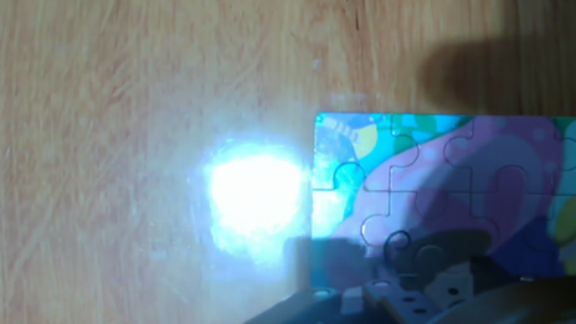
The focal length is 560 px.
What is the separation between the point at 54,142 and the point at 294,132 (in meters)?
0.093

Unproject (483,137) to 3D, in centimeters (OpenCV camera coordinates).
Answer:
(7.4, -0.9, 20.8)

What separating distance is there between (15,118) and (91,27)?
0.046 m

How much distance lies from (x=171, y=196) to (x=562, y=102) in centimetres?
15.5

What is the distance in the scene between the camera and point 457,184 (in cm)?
21.0

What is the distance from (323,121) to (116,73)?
83mm

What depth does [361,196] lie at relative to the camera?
214 millimetres

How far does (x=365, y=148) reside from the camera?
8.38 inches

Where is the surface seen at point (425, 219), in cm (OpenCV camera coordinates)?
(5.2, 2.2, 21.1)

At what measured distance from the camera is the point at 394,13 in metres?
0.213

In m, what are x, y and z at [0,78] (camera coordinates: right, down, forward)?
(-0.111, -0.032, 0.229)

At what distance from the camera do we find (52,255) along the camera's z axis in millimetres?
229

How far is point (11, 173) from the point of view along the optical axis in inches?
9.03

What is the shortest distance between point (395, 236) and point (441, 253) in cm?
1.9

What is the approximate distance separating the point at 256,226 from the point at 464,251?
81 mm

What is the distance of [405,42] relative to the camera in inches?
8.38

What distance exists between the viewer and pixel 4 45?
0.228 m

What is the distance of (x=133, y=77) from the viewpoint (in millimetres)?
223
